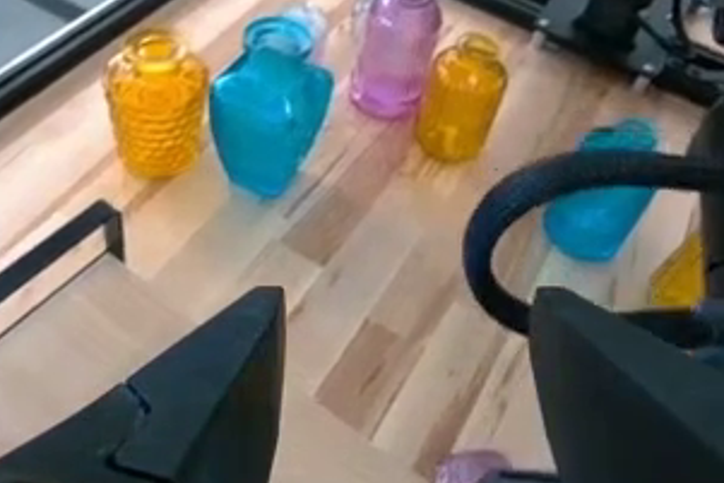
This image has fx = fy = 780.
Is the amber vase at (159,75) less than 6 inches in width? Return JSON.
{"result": true}

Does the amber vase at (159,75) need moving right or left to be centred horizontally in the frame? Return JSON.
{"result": "right"}

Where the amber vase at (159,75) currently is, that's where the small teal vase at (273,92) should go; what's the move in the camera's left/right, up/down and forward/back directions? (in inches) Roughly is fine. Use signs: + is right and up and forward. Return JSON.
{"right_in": -3, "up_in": 0, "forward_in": 0}

